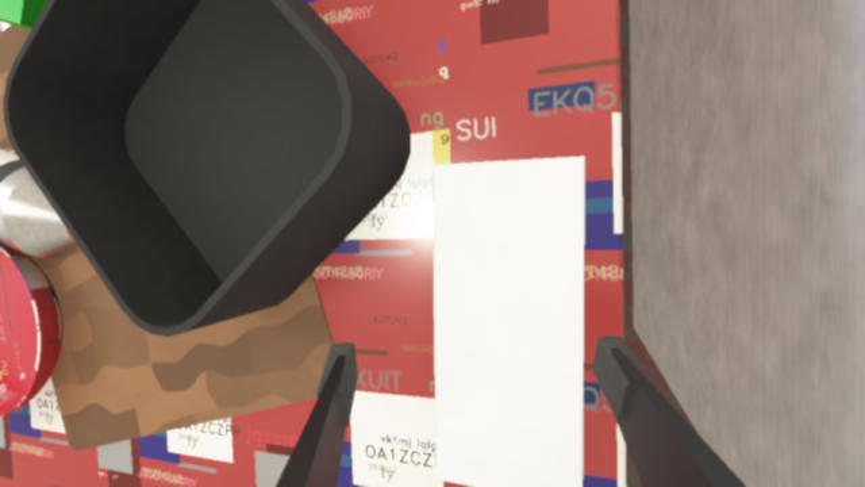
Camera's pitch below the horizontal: 72°
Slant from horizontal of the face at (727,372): 90°
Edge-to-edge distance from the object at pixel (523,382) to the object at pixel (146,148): 24 mm
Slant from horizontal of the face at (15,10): 2°
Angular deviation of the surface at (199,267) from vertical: 1°
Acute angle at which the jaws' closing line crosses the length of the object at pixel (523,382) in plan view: 89°
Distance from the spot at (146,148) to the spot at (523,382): 299 mm
